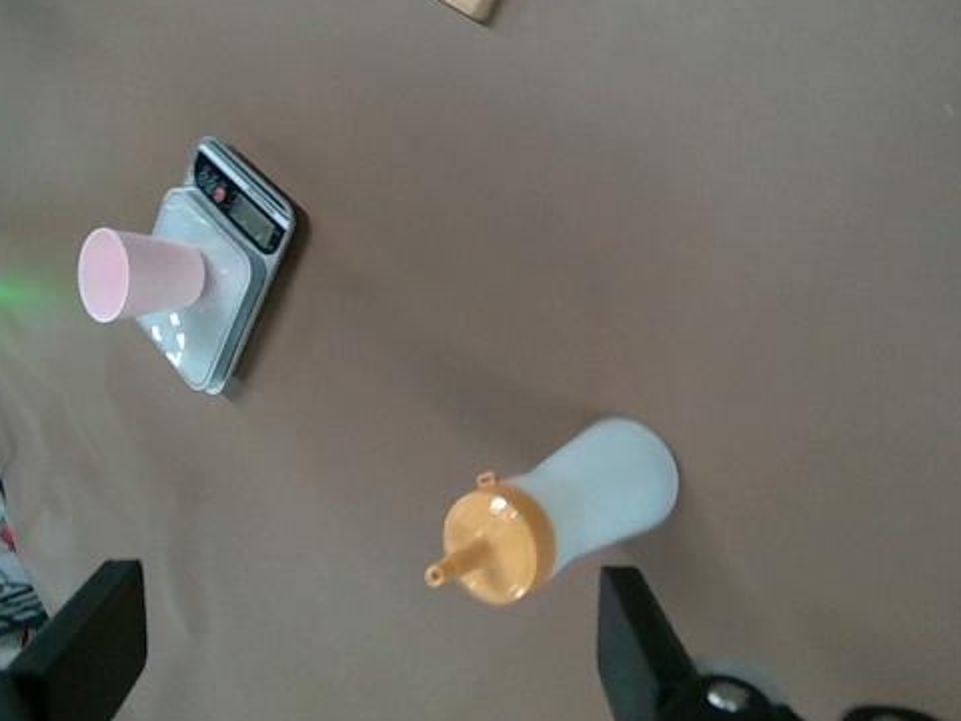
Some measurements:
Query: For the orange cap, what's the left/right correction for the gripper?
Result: 4.4 cm right
